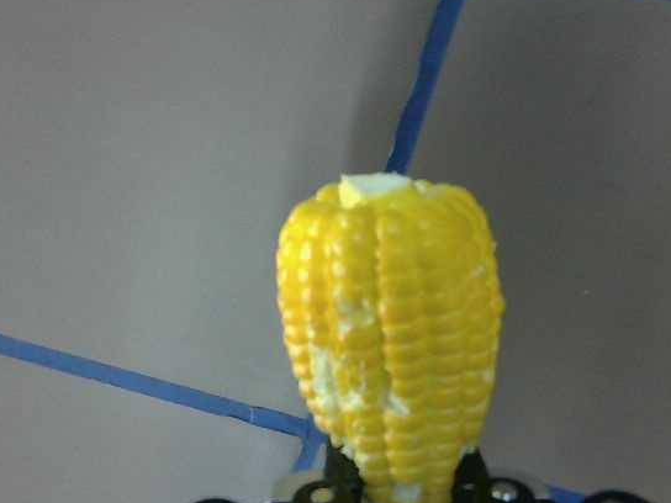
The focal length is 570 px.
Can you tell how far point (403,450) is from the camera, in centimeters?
The camera is 11.5 centimeters from point (403,450).
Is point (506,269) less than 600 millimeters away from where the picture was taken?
yes
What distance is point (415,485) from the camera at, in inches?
4.6 inches or so.
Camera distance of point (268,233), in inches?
The depth is 10.6 inches.
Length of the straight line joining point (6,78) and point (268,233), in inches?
Somewhere around 5.4 inches.
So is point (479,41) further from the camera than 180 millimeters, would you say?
yes
